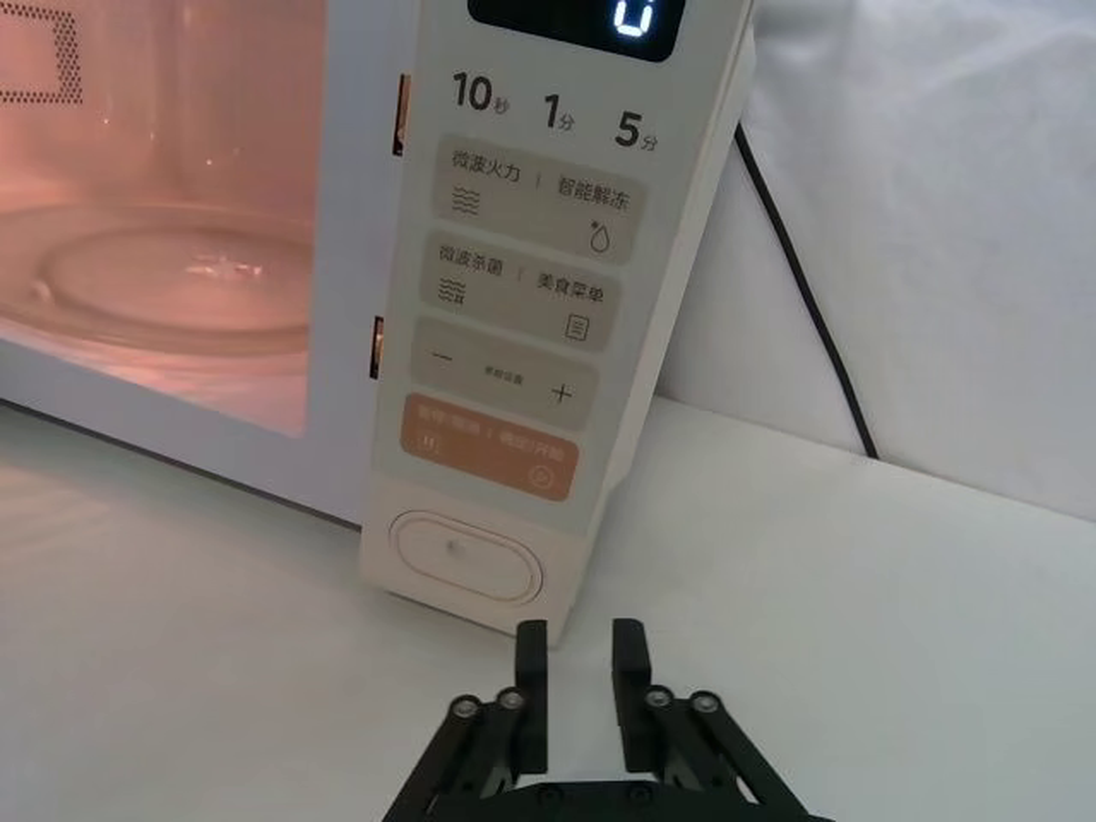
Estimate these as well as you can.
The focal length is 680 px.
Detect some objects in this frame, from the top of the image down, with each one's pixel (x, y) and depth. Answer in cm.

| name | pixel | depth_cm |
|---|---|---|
| white microwave oven | [199, 197] | 54.1 |
| black power cord | [785, 240] | 45.1 |
| glass turntable plate | [182, 279] | 38.4 |

